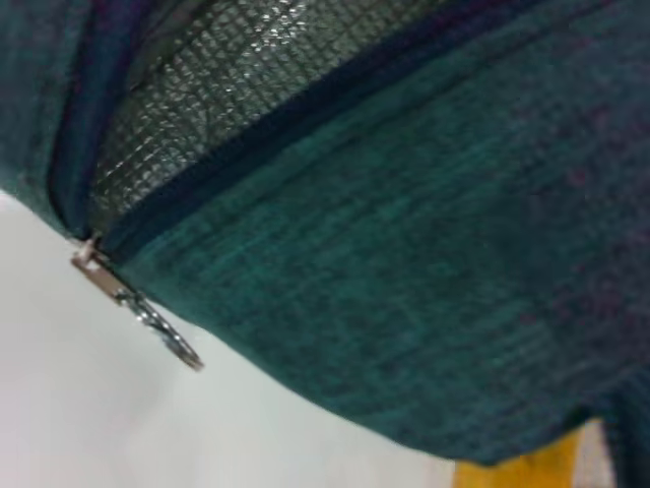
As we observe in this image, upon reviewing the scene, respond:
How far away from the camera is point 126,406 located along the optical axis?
27.4 cm

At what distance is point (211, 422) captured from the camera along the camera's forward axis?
262mm

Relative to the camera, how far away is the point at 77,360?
0.287 m

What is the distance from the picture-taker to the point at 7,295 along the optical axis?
306 mm

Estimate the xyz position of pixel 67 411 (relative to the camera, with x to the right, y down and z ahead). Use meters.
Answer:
(-0.119, 0.075, 0.280)

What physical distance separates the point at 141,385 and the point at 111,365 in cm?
1.9

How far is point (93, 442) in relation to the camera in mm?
272

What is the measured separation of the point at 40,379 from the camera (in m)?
0.288

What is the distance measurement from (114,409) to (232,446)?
59 millimetres

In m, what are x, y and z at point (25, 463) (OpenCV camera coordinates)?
(-0.136, 0.097, 0.277)

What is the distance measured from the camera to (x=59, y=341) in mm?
292

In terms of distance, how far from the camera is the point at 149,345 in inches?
11.06

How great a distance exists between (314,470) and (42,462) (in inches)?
4.92

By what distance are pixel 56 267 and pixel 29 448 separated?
84mm

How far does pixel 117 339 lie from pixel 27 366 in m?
0.046

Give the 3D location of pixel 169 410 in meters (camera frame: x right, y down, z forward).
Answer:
(-0.071, 0.071, 0.269)

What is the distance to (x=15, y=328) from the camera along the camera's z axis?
29.9cm

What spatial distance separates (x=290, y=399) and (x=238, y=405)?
0.023m
